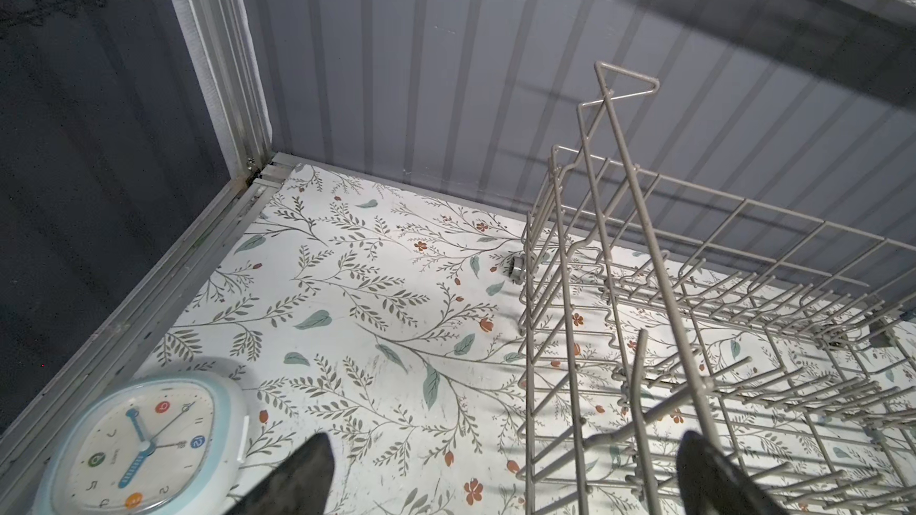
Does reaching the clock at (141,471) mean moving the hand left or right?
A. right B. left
B
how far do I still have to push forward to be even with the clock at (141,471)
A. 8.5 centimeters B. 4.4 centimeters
A
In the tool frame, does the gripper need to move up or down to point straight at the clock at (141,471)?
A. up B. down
B
